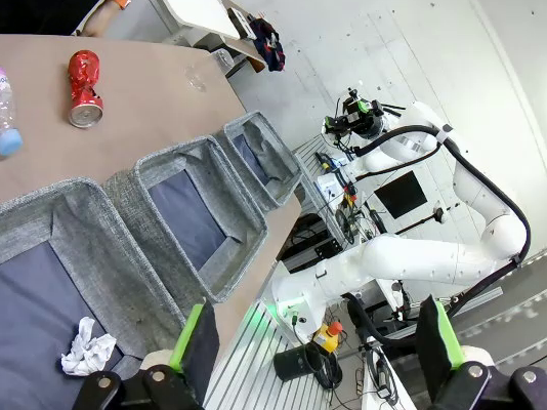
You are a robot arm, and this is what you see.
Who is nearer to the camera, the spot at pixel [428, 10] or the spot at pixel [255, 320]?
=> spot at pixel [255, 320]
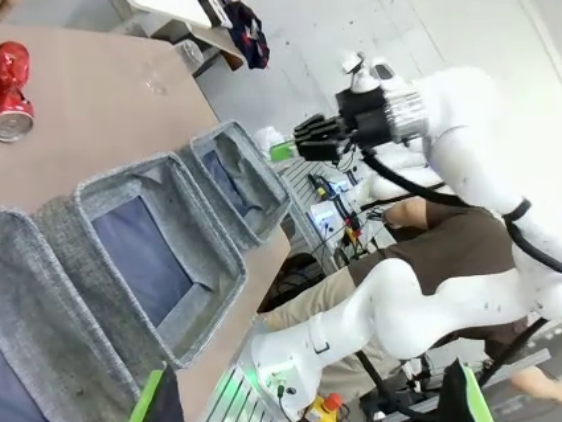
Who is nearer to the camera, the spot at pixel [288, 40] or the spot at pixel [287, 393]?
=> spot at pixel [287, 393]
